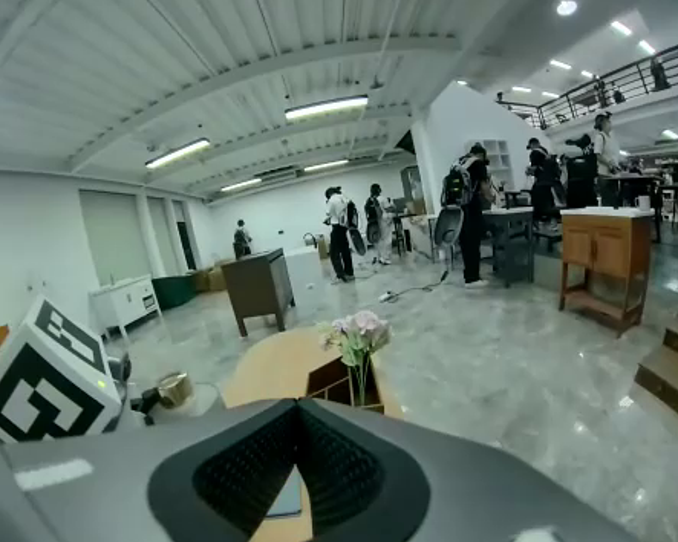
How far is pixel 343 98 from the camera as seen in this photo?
273.4 cm

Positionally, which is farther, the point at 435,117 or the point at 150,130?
the point at 435,117

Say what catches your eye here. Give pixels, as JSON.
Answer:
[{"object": "container", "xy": [172, 391]}]

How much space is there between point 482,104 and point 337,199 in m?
3.656

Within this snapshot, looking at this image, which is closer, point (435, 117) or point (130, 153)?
point (130, 153)

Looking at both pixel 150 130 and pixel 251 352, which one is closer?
pixel 251 352

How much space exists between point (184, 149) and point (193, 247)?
8.131ft

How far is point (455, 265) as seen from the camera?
330.5cm

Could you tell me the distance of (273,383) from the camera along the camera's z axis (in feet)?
2.054

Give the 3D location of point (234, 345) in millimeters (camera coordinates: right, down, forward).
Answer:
(-934, 679, 1890)

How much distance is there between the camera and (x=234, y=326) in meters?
2.347

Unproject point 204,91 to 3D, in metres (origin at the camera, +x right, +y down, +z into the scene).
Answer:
(-1.375, -2.023, 1.917)

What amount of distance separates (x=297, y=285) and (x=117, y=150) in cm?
362.0

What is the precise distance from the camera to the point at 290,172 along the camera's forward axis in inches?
186.81

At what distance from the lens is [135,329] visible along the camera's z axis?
269.6 centimetres

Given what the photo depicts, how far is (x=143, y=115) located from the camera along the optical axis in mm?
1891

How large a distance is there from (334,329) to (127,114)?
3475mm

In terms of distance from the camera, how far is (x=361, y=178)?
520.7 centimetres
